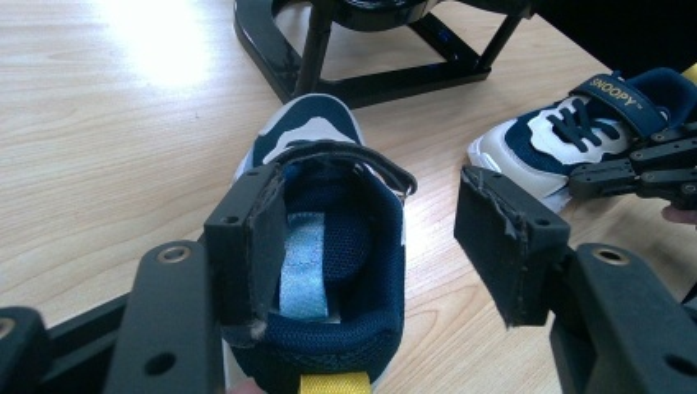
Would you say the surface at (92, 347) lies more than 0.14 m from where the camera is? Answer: No.
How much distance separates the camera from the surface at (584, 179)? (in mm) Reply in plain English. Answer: The range from the camera to the surface at (584, 179) is 272 mm.
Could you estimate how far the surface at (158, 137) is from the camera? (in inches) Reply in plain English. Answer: Seen from the camera, the surface at (158, 137) lies at a depth of 9.8 in.
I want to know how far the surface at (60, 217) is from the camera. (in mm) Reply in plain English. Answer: From where the picture was taken, the surface at (60, 217) is about 198 mm away.
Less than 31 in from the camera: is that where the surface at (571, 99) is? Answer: Yes.
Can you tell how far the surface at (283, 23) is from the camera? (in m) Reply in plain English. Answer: The range from the camera to the surface at (283, 23) is 0.375 m.
